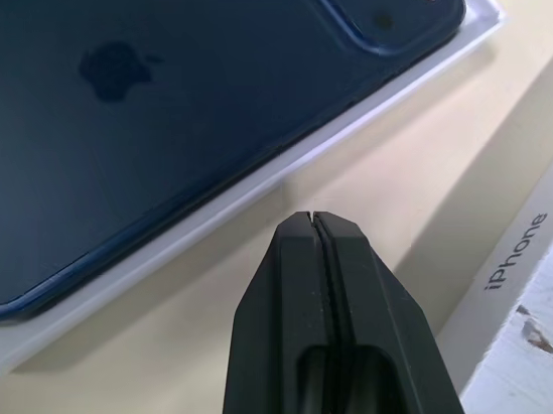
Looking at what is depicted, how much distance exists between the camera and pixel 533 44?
0.143m

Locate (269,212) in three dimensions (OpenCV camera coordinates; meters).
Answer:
(-0.002, 0.001, 0.112)

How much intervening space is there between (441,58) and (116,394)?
0.136 metres

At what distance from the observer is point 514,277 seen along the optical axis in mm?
114

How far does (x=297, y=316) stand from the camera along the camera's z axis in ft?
0.200

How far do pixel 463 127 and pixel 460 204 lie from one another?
2.7 cm

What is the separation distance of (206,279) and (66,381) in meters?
0.041

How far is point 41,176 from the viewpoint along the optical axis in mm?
97

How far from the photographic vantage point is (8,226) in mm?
93

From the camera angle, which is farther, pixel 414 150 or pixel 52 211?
pixel 414 150

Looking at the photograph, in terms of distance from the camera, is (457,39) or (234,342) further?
(457,39)

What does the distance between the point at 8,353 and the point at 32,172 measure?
0.042 metres

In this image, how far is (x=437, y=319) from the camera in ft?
0.378

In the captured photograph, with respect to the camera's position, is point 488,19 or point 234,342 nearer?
point 234,342

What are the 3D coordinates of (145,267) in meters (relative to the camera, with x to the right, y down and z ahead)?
(-0.032, 0.015, 0.098)

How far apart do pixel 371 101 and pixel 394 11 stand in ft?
0.098

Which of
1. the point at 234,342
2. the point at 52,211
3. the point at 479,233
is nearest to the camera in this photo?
the point at 234,342

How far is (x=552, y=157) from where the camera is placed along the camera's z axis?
13.6 centimetres

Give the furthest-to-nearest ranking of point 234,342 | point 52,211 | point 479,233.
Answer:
point 479,233, point 52,211, point 234,342

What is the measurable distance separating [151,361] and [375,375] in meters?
0.065

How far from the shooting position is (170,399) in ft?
0.333

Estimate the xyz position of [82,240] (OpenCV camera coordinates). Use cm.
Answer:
(-4.7, 0.8, 9.5)

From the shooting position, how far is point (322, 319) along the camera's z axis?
0.200 ft
